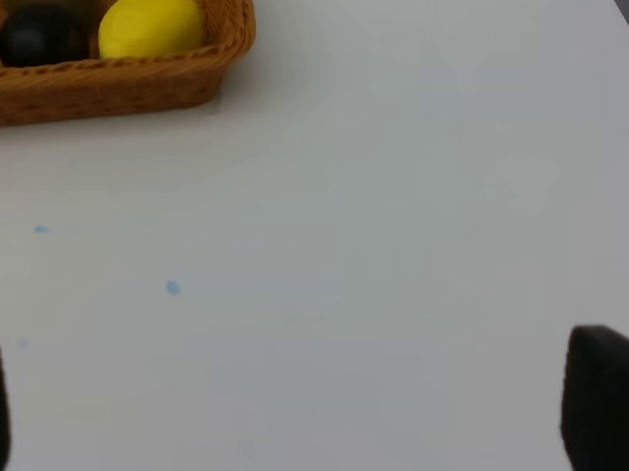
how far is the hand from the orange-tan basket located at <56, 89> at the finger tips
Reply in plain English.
Looks like 40.5 cm.

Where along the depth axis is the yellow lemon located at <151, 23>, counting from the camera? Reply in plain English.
It's 51.5 cm away.

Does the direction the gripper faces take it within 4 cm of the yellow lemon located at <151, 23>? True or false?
False

